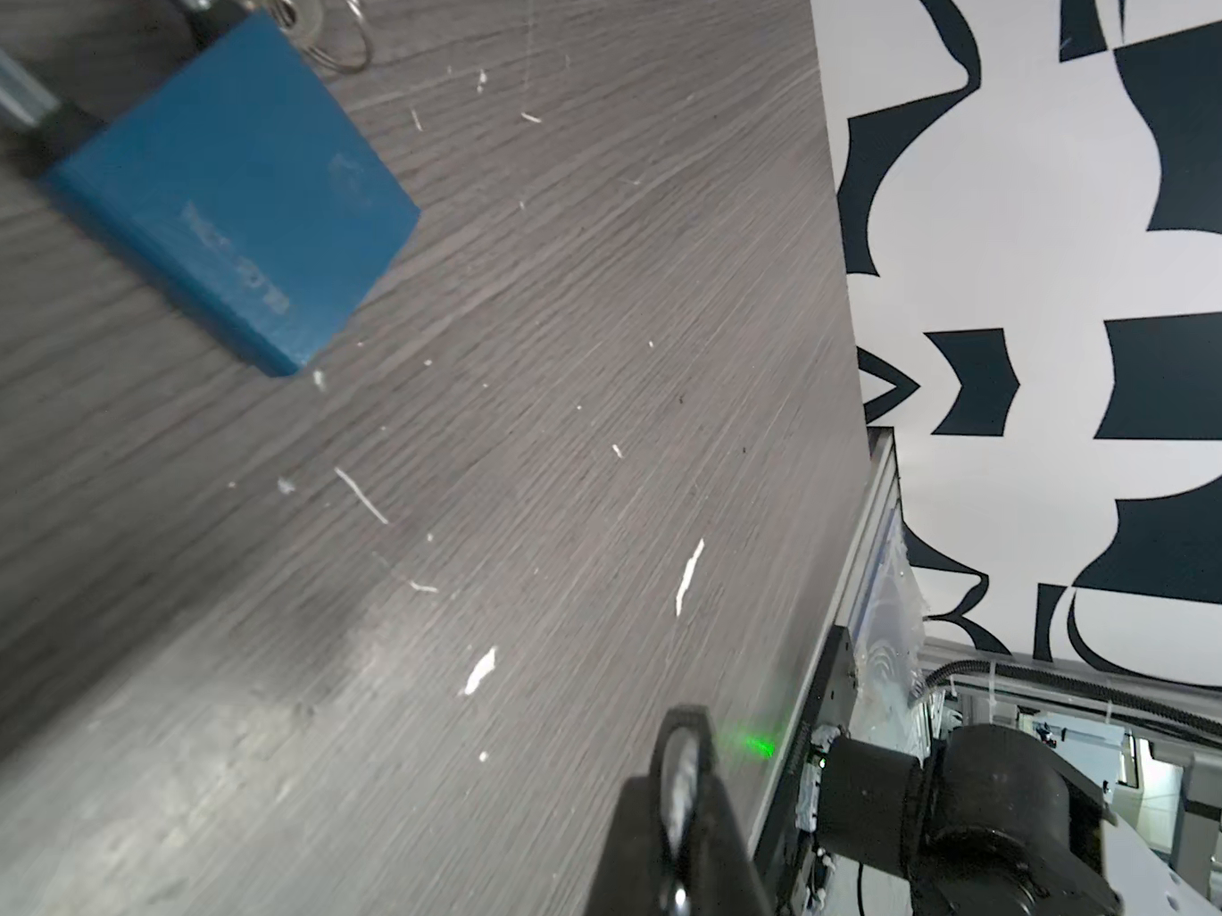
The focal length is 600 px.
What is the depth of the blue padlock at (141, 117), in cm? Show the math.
Physical size ≈ 4.3 cm
Edge pixels: (49, 193), (266, 15)
Size in pixels = √((266 - 49)² + (193 - 15)²) = 281 px
Distance = focal length · physical size / size in pixels = 600 · 4.3 / 281 = 9.2 cm
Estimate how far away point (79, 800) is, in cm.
9.5
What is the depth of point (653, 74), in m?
0.222
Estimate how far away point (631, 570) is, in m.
0.222
